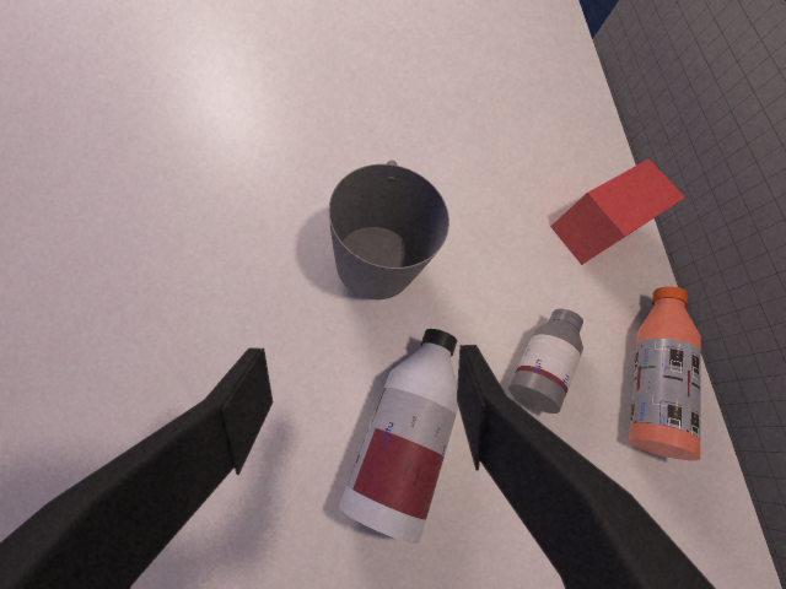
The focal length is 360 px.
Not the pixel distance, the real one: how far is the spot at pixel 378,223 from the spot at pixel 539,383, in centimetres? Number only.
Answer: 21.8
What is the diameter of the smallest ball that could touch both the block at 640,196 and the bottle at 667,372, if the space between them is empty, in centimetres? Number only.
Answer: 6.5
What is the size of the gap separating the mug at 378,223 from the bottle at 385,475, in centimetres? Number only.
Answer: 4.5
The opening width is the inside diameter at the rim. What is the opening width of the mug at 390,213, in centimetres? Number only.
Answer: 9.6
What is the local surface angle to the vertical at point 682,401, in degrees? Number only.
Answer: 75
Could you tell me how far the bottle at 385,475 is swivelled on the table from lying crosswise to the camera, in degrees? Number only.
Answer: 69
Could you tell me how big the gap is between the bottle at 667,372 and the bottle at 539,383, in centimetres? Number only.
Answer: 6.5
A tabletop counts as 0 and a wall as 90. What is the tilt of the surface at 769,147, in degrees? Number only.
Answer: 90
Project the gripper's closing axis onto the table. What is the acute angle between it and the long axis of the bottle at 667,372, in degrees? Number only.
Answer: 69
